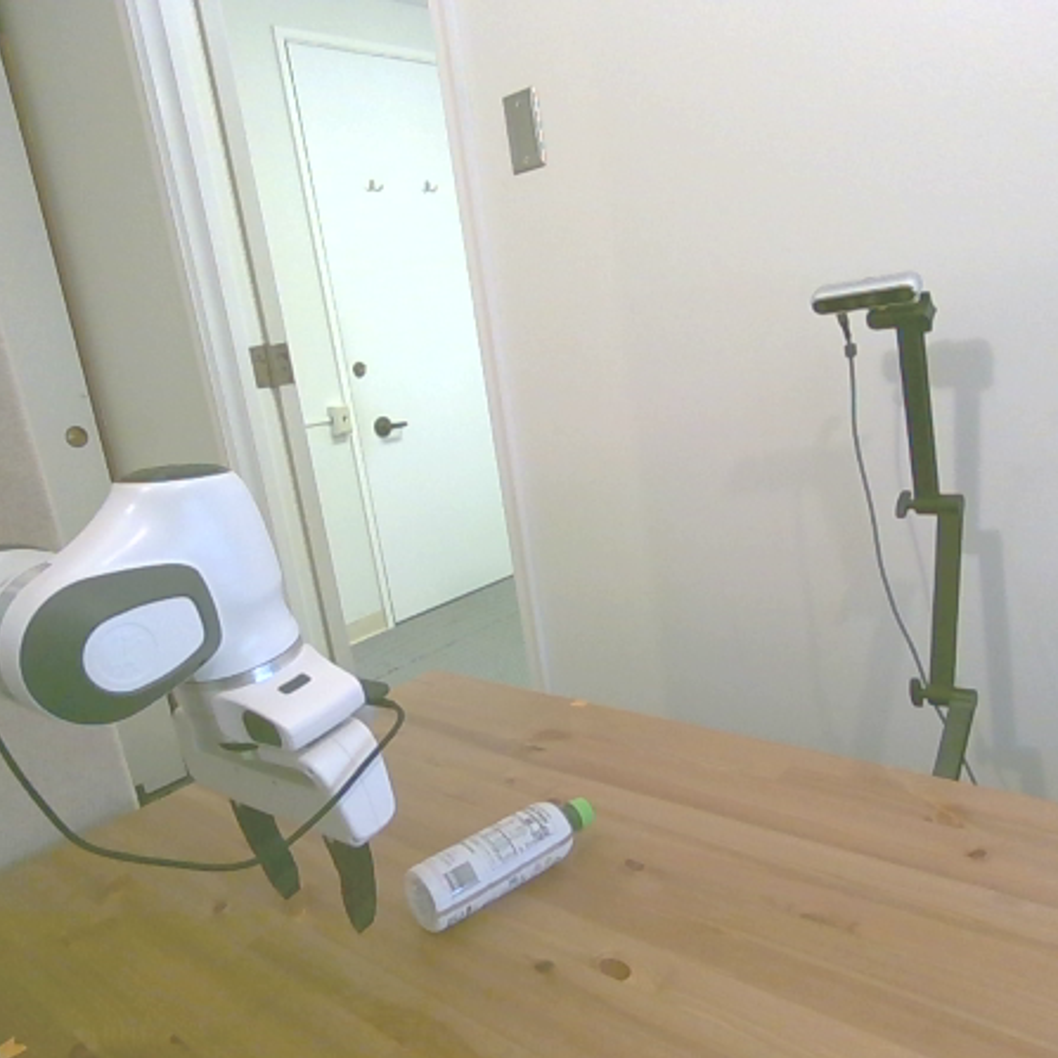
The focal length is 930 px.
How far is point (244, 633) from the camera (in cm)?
59.7
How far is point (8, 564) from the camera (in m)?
0.569
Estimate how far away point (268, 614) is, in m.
0.608
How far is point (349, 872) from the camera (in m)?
0.652
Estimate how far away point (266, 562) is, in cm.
60.4
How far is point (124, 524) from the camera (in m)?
0.548
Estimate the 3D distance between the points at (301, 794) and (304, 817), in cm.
2.1
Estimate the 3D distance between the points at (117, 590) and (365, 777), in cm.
19.2
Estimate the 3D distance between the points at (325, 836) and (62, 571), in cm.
24.8
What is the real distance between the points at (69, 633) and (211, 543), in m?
0.100
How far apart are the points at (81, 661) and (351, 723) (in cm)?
17.0
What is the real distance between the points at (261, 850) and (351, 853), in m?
0.106
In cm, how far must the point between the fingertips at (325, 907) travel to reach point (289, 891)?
4.0
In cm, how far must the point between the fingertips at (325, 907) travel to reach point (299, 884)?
4.0
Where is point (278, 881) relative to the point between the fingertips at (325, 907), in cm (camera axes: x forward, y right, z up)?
1.2, -4.0, 1.6
